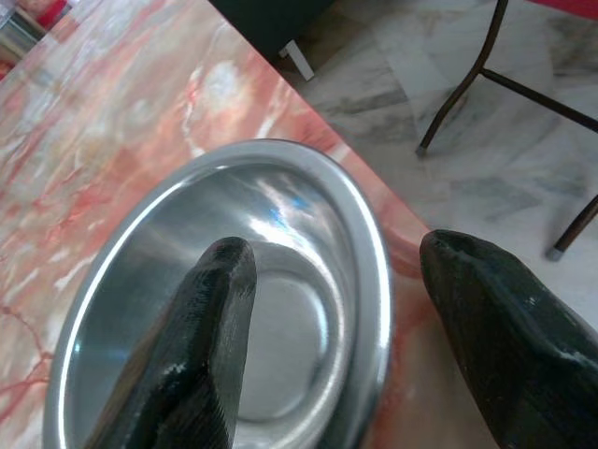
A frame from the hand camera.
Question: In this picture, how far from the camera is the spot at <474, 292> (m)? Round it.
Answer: It's roughly 0.07 meters from the lens.

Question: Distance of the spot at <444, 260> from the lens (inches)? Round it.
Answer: 3 inches.

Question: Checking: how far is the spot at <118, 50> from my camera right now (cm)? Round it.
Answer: 45 centimeters or so.

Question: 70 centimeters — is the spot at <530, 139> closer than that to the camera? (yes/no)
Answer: no

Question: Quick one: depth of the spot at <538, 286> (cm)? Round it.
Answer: 7 centimeters.

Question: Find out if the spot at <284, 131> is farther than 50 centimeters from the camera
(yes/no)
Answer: no

